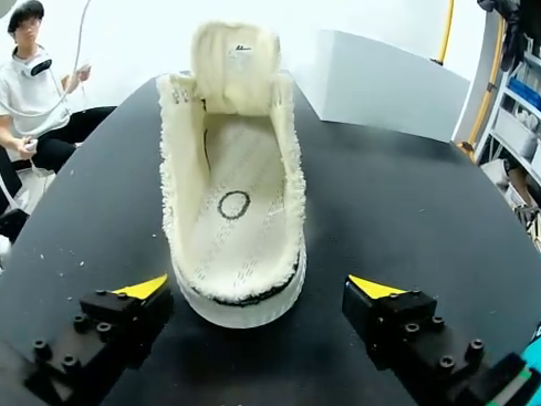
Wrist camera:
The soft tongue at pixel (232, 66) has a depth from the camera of 182 millimetres.
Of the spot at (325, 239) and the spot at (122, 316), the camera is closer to the spot at (122, 316).
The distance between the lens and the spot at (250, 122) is 264 millimetres.
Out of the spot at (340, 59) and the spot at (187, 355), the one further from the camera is the spot at (340, 59).
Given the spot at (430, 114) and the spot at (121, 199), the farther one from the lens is the spot at (430, 114).
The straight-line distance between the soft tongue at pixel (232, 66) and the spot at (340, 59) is 170 millimetres.
